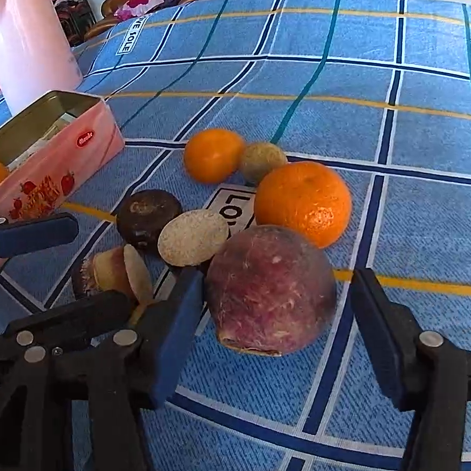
In reality, the round purple-brown fruit at column 270, row 283 is 4cm wide.
Along the camera's viewing axis, the dark brown fruit at column 144, row 214 is 16cm out.
